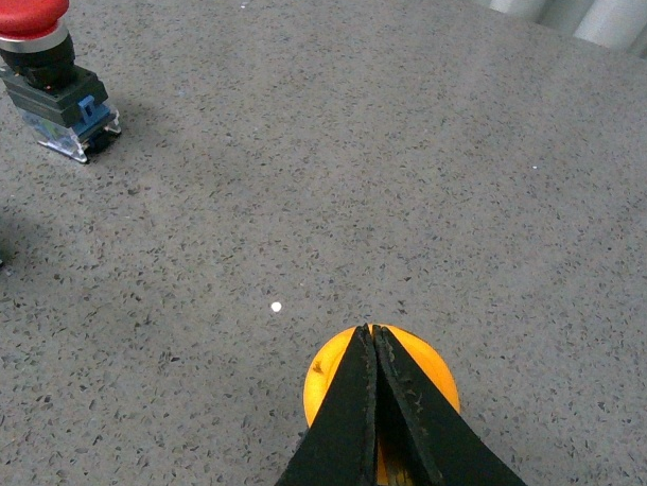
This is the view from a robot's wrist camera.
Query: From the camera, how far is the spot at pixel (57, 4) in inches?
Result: 6.7
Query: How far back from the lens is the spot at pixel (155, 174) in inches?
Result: 8.9
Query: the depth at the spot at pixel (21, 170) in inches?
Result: 8.5
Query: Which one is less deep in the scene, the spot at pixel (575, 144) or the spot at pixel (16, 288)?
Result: spot at pixel (16, 288)
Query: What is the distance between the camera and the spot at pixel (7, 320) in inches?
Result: 6.9
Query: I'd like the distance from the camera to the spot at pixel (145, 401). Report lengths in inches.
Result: 6.5
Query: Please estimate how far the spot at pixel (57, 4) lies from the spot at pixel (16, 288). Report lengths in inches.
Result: 4.7
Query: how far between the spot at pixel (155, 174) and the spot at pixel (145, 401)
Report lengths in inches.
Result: 4.7
